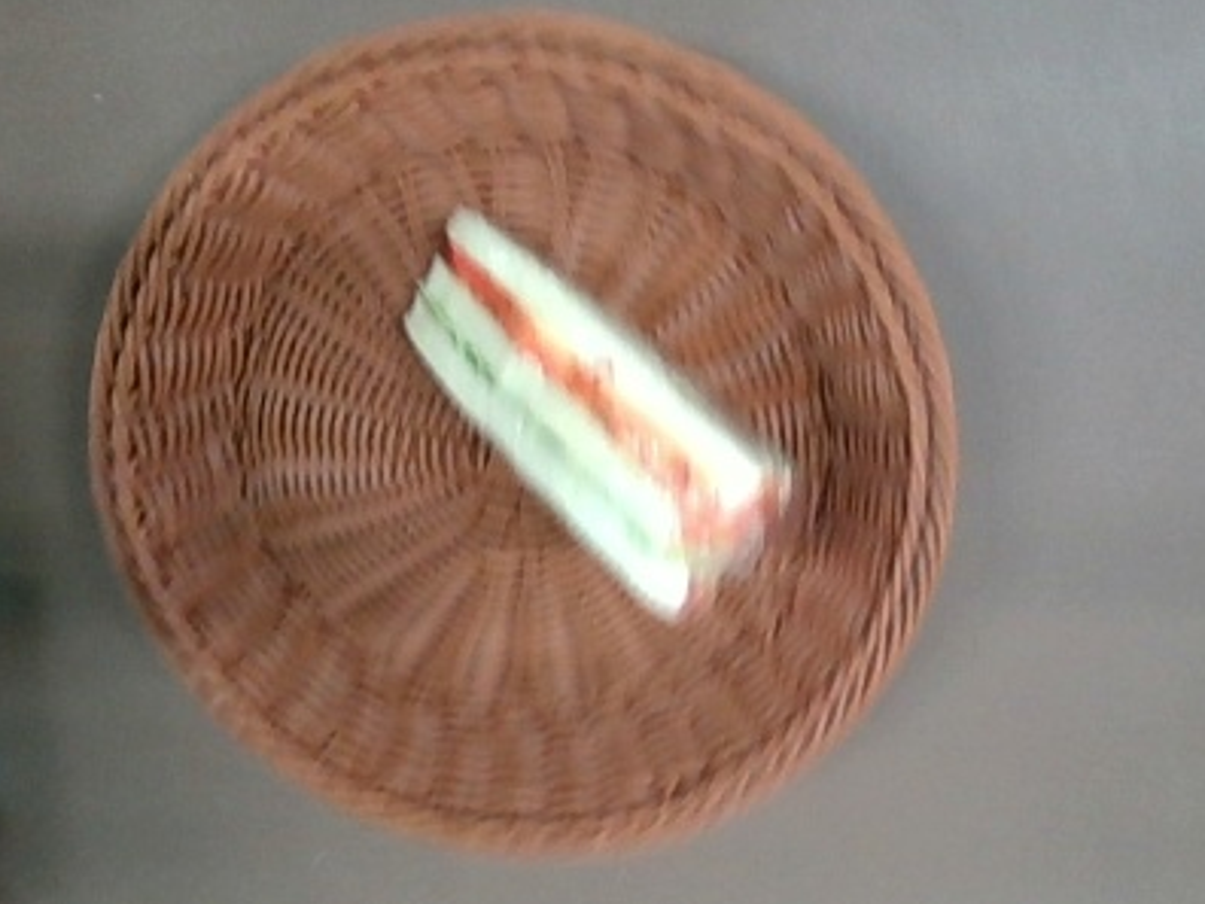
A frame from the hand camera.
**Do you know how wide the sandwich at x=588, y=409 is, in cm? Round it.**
It measures about 5 centimetres.

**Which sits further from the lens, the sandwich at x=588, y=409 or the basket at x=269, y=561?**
Looks like the basket.

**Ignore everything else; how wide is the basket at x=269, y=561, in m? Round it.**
Close to 0.29 metres.

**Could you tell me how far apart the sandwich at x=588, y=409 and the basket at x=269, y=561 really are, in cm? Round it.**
Roughly 17 centimetres in a straight line.

